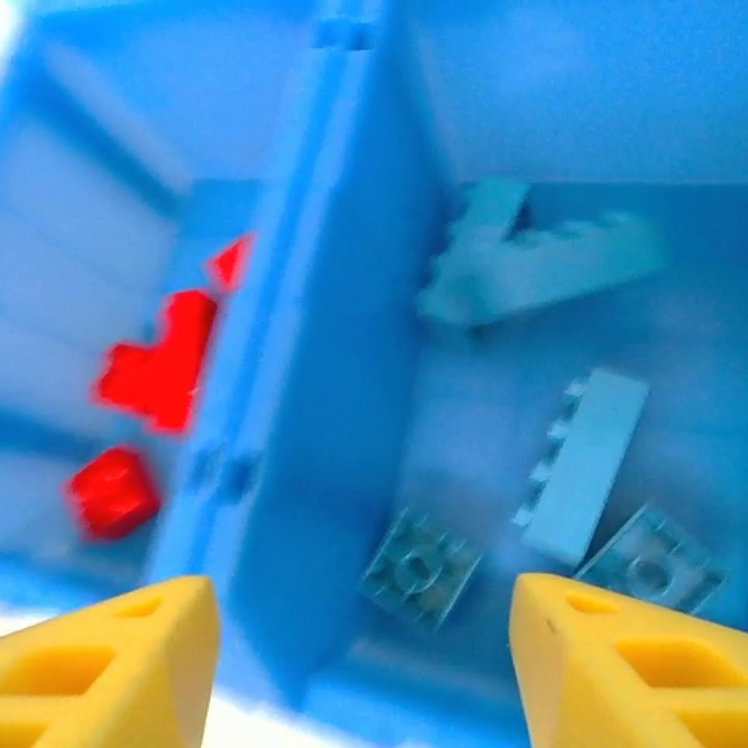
- To pan the camera from the light blue lego seen at [572, 482] toward the red lego seen at [112, 494], which way should it turn, left or right?
- left
- Taking the gripper as zero, is the light blue lego seen at [572, 482]'s sideways error toward the camera's left or right?
- right
- From the camera's perspective, if the gripper moves sideways to knock the red lego seen at [112, 494] aside, is the gripper side closest to the red lego seen at [112, 494] its right or left?
- left
- If this image were split down the middle into two tiles, which tile would lack the long blue lego seen at [652, 561], left or right?
- left
- If the camera panned right, would the long blue lego seen at [652, 561]'s distance from the centre of the view grow?
- no
